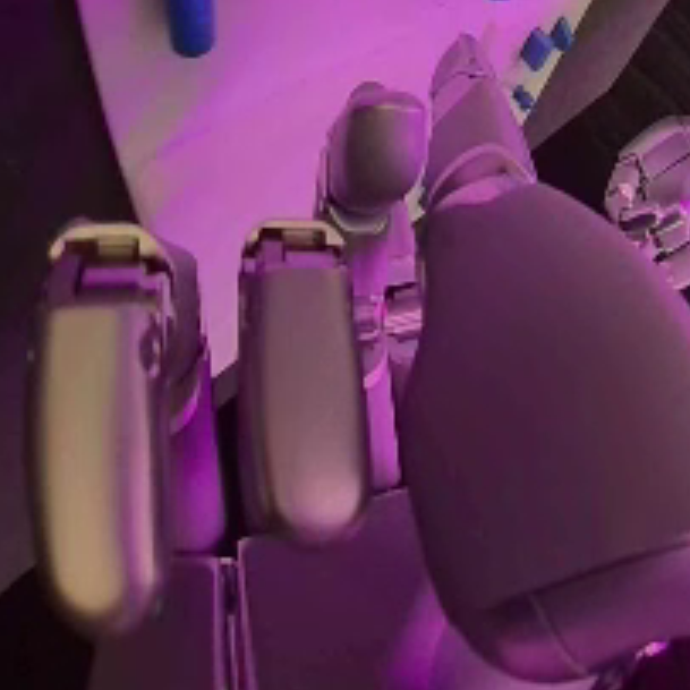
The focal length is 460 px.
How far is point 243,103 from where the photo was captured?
172 millimetres

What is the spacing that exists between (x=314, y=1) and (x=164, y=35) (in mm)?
59

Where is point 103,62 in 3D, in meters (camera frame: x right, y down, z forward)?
(-0.076, -0.061, 0.120)

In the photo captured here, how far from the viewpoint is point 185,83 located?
0.480ft

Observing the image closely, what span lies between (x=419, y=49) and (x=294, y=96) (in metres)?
0.078

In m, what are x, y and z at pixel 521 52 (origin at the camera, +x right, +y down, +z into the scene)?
(0.126, -0.172, 0.288)

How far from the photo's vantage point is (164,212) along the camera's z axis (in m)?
0.190

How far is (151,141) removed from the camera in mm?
156

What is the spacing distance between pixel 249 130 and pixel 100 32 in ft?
0.269

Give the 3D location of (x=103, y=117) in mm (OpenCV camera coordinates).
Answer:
(-84, -55, 139)

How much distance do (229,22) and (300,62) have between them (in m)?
0.044

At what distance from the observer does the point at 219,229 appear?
0.227 m

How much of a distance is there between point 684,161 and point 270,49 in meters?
0.366

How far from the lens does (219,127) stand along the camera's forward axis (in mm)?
174

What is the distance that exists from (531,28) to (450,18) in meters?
0.105

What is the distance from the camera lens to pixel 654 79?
49.46 inches

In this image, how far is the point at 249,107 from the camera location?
6.93 inches

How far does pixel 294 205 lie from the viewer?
0.839 ft
